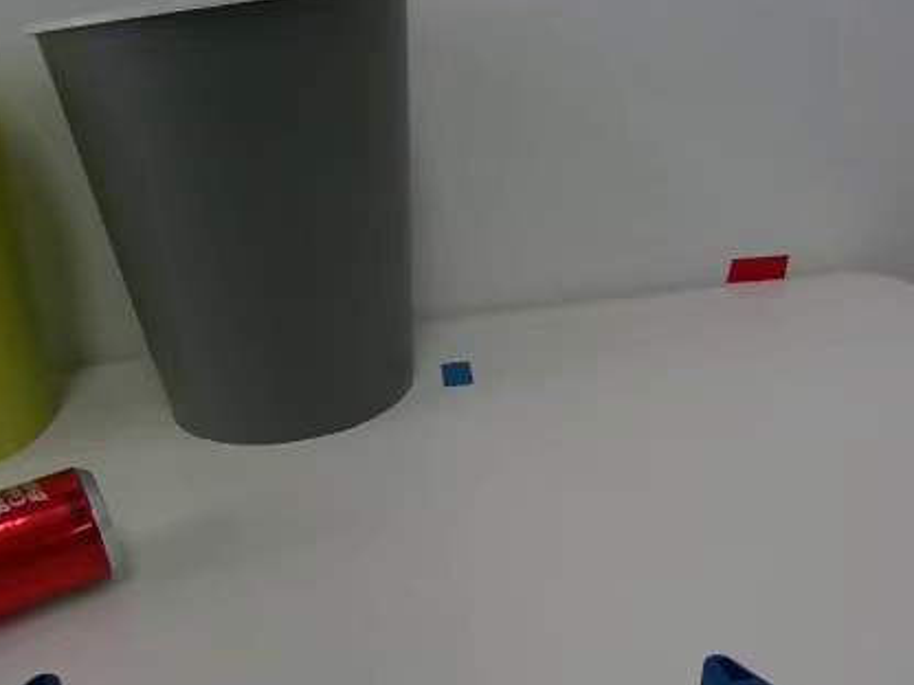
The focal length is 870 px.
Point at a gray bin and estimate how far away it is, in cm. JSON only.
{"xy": [255, 203], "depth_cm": 42.4}
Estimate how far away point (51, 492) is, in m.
0.367
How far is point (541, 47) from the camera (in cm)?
56.7
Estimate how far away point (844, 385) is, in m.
0.482
